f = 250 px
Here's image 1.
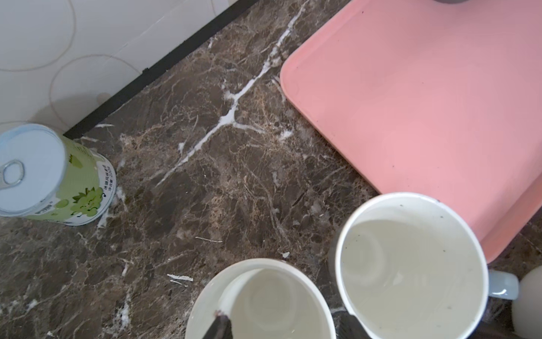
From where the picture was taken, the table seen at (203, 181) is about 26.6 centimeters away.
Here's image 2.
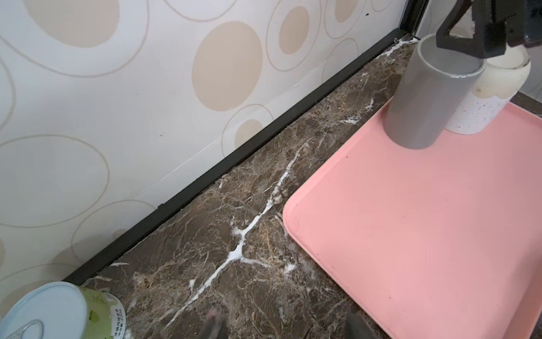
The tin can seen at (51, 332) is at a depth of 22.0 centimeters.
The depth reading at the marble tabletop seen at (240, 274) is 28.8 centimeters.
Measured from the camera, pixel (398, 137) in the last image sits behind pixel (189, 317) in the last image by 8.1 centimeters.
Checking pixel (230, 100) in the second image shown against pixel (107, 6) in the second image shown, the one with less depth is pixel (107, 6) in the second image shown.
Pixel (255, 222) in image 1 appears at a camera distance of 24.8 centimeters.
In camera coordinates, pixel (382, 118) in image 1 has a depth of 25.9 centimeters.
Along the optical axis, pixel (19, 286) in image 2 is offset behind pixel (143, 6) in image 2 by 6.1 centimeters.
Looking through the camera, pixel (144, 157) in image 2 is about 31.6 centimeters away.
